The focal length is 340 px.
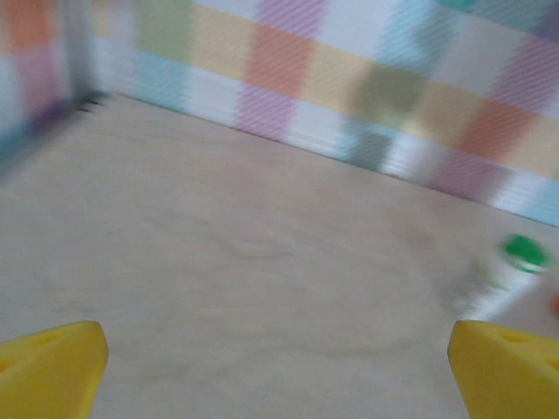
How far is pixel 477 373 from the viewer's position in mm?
86

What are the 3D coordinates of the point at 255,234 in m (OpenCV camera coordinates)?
(-0.022, 0.028, 0.402)

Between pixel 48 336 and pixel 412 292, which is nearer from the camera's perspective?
pixel 48 336

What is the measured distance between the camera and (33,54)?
459mm

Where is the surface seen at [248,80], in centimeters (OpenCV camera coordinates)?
(-4.0, -20.2, 53.1)

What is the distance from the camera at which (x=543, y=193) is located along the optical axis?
57.6 centimetres

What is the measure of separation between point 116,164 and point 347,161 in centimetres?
36.3

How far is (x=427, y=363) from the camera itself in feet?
1.087

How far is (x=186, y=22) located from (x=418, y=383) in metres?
0.533

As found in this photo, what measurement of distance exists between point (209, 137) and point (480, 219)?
45.5cm

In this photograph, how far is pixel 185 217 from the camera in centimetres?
39.4

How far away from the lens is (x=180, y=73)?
537 millimetres

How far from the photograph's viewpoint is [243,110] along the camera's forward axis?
1.841ft

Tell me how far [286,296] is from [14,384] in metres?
0.296

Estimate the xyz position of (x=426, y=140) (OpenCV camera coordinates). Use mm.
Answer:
(245, -112, 550)

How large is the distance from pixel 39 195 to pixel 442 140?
1.834ft

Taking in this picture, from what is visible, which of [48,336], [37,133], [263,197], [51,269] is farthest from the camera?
[37,133]

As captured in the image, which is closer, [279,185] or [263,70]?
[279,185]

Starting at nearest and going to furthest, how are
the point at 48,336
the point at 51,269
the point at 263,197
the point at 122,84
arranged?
the point at 48,336, the point at 51,269, the point at 263,197, the point at 122,84

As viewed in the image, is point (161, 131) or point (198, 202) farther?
point (161, 131)

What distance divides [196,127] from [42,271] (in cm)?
31.7

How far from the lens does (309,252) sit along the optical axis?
1.322 ft

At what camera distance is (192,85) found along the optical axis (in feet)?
1.796
